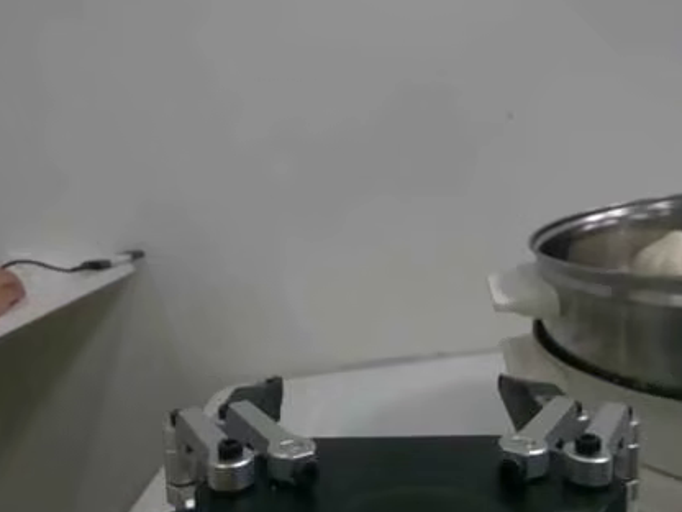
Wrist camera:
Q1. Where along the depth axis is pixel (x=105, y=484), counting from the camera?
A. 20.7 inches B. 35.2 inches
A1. B.

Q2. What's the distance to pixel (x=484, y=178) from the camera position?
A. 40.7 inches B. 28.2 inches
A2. B.

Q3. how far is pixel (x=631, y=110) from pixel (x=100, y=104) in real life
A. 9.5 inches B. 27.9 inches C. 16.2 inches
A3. B.

